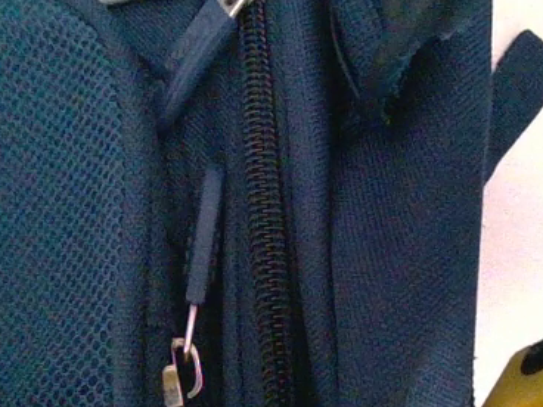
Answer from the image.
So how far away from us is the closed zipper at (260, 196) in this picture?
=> 4.5 inches.
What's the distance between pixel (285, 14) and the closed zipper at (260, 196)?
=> 1.5 inches.
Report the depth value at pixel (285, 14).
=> 4.8 inches.
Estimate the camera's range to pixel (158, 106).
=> 5.4 inches.
